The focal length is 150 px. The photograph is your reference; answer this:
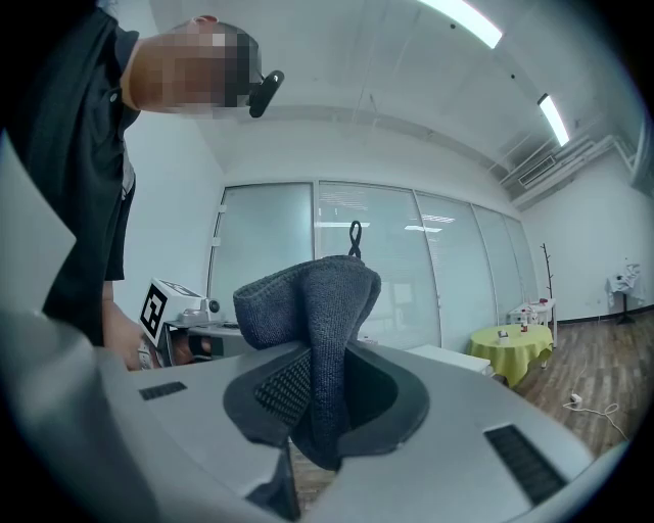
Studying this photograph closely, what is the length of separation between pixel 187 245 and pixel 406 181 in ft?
6.996

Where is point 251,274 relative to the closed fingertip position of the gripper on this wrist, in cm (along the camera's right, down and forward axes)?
(-59.1, 4.6, 102.3)

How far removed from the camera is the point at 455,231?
1.463 m

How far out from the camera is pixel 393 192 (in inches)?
58.40

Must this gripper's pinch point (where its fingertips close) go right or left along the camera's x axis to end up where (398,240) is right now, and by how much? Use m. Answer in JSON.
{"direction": "right", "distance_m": 0.645}

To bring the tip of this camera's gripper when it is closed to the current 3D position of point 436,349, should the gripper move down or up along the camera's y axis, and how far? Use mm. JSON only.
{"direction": "down", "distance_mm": 640}

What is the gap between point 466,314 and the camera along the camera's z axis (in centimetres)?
123.5

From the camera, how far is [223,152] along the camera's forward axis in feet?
3.880

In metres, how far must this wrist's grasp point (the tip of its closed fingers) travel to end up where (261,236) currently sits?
1.258

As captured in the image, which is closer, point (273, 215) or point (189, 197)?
point (189, 197)

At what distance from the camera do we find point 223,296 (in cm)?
106.2

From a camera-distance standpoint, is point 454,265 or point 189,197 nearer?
point 189,197

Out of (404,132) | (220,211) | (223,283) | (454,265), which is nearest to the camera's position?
(223,283)

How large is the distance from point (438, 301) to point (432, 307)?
0.088 meters

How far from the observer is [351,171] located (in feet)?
4.800

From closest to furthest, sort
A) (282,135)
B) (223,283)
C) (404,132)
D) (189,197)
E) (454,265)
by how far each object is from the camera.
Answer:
(189,197)
(223,283)
(454,265)
(282,135)
(404,132)

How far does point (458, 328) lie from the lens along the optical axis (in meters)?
1.190

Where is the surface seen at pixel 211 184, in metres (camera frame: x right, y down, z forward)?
(-1.017, -0.668, 1.063)

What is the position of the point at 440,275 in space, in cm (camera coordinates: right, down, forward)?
(108.4, 13.3, 130.0)

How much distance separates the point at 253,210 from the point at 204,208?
414 mm

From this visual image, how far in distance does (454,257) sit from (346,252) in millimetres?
1183

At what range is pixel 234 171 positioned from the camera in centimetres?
131.4

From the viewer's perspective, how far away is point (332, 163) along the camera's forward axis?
1.459 m

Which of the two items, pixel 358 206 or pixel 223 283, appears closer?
pixel 223 283

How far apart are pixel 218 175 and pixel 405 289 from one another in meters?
1.993

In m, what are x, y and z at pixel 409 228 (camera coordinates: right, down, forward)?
(0.786, -0.325, 1.392)

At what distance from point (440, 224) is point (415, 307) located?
3.213 feet
